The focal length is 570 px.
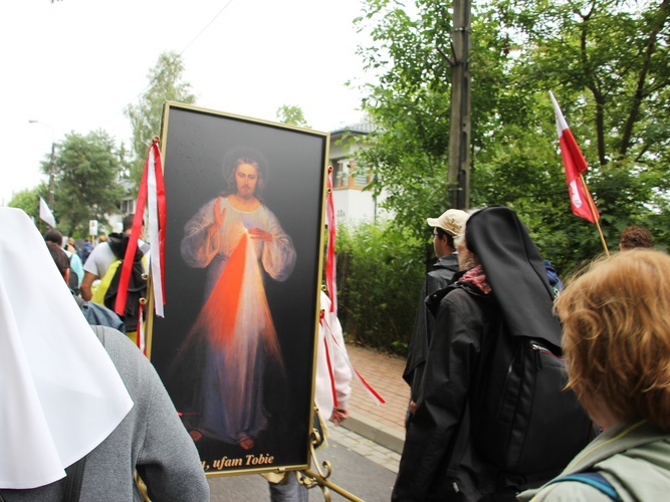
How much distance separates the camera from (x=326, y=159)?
10.4 feet

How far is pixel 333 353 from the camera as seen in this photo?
3.36 m

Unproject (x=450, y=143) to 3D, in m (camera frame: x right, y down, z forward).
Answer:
(1.36, -1.27, 6.75)

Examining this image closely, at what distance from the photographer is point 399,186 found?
7893mm

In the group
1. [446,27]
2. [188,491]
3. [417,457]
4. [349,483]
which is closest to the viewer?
[188,491]

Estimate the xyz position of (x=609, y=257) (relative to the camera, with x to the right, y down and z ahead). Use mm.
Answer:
(576, 14, 1213)

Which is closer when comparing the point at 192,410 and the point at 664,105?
the point at 192,410

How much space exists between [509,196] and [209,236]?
196 inches

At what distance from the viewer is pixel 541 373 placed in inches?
78.0

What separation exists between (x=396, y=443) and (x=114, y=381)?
474 cm

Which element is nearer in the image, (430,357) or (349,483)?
(430,357)

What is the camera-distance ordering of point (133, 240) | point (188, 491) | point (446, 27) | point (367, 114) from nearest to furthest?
1. point (188, 491)
2. point (133, 240)
3. point (446, 27)
4. point (367, 114)

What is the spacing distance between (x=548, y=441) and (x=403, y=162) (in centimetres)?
633

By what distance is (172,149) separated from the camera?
279 cm

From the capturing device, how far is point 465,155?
6.63 metres

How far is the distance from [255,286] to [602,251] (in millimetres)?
4081

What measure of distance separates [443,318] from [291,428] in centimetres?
133

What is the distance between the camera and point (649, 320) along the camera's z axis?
105 centimetres

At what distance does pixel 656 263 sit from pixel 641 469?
39 cm

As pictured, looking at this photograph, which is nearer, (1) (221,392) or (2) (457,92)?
(1) (221,392)

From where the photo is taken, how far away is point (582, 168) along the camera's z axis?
4678 mm

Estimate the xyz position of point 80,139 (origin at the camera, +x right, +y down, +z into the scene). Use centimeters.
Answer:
(-2335, -1029, 5196)

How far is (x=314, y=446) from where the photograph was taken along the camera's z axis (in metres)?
3.16
